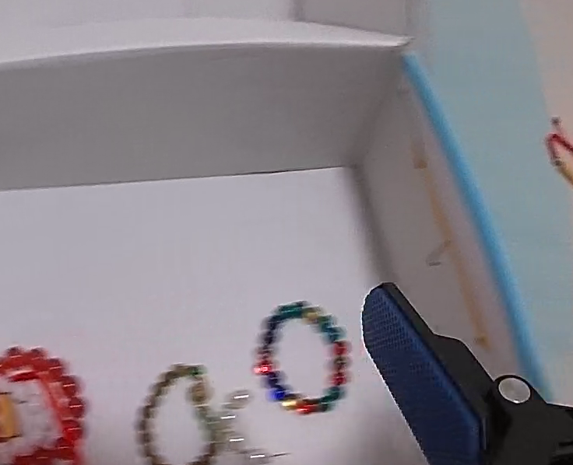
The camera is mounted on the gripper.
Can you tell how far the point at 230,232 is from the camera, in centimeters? 32.5 centimeters
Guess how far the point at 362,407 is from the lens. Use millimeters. 285 millimeters
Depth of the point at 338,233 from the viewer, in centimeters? 34.0 centimeters
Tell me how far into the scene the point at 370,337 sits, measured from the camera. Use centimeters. 12.0 centimeters
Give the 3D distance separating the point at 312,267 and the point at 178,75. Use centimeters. 15.2 centimeters
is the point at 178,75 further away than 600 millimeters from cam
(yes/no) no
